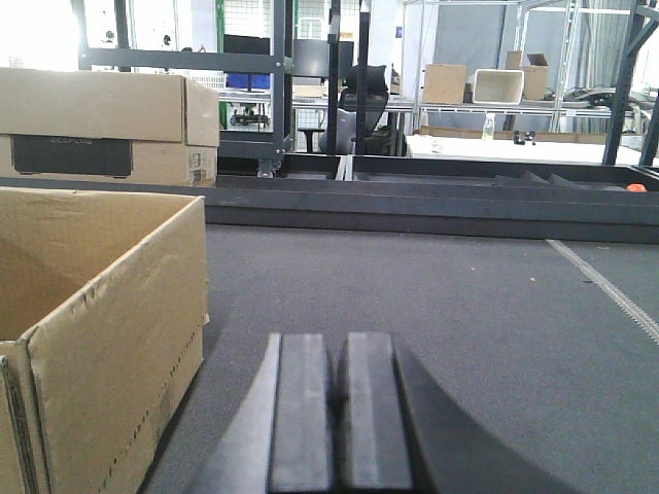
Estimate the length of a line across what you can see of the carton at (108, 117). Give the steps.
True size ~ 22.4 cm
Opposite edges: (105, 180), (111, 72)
Size in the image = sqrt((111 - 105)**2 + (180 - 72)**2) = 108 px
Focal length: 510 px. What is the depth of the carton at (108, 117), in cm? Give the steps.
Distance from the camera = focal length * true size / size in the image = 510 * 22.4 / 108 = 105.8 cm
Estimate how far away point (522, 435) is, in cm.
49.0
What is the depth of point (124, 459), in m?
0.37
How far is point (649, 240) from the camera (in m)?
1.02
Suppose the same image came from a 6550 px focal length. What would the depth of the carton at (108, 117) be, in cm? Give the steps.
Distance from the camera = focal length * true size / size in the image = 6550 * 22.4 / 108 = 1358.5 cm
